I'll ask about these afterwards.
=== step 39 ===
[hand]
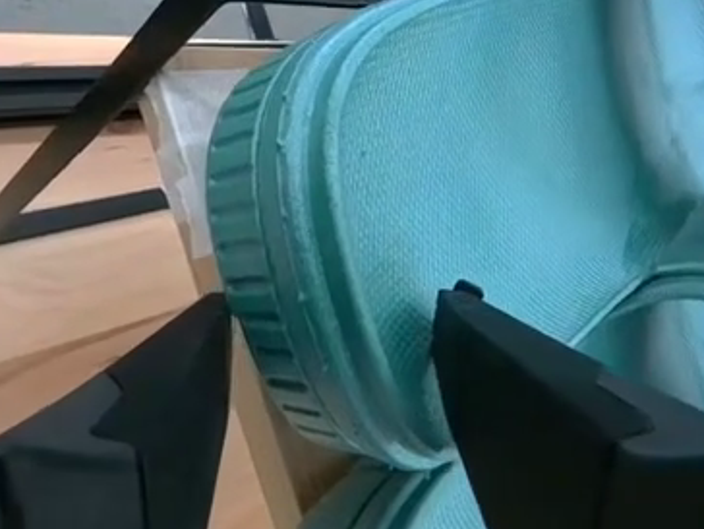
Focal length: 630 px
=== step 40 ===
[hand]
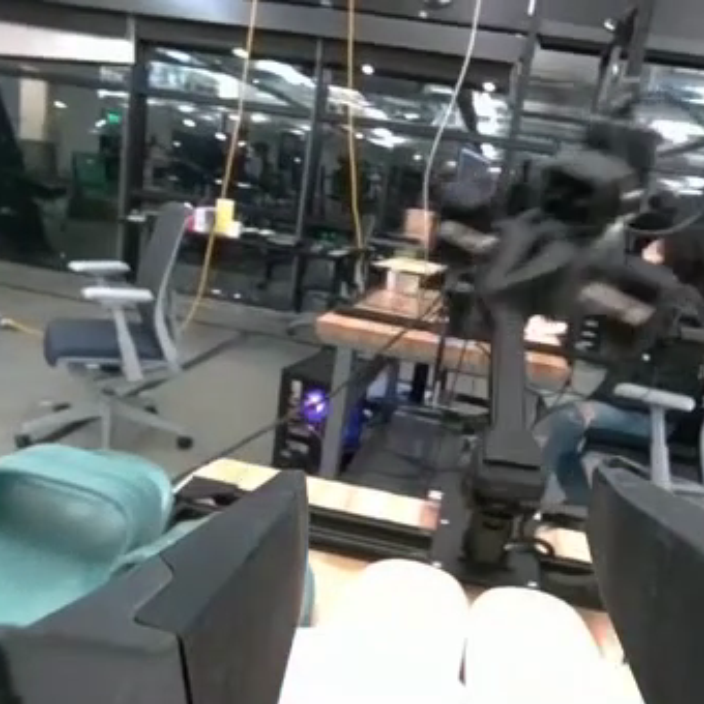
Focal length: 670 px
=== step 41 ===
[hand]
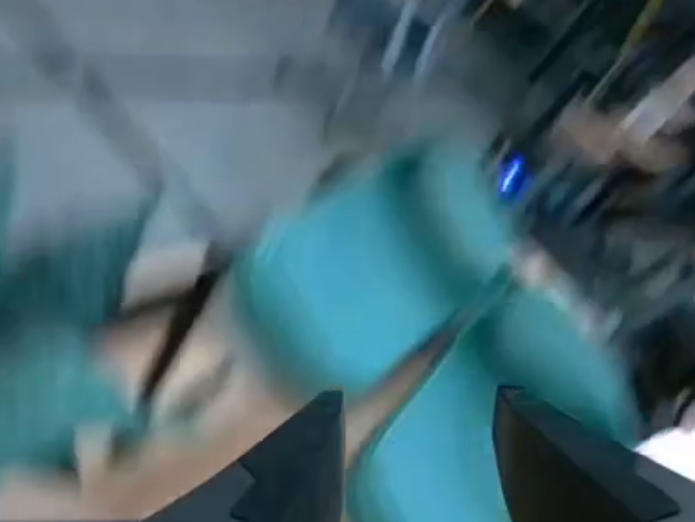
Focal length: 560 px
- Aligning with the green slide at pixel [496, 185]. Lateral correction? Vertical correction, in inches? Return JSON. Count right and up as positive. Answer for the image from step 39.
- {"right_in": 1.6, "up_in": 0.5}
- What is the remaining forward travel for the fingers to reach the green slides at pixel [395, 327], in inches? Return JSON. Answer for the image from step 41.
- {"result_in": 5.5}
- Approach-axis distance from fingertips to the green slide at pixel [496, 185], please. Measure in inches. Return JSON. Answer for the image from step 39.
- {"result_in": 1.4}
